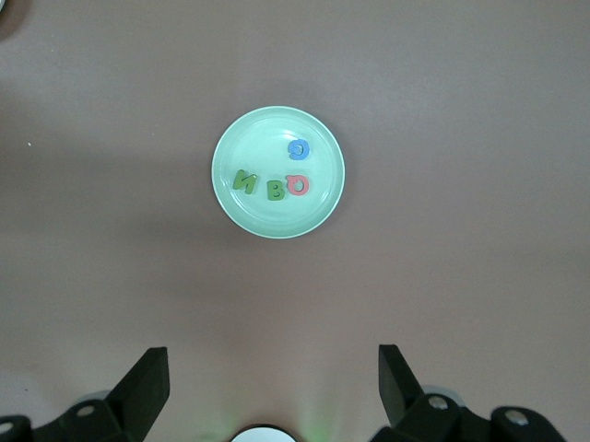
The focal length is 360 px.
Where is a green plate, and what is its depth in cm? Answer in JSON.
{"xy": [277, 169], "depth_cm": 55.0}
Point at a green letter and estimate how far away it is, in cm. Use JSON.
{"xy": [241, 181], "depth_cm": 55.1}
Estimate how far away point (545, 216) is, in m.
0.567
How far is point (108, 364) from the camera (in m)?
0.647
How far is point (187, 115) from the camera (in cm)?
53.3
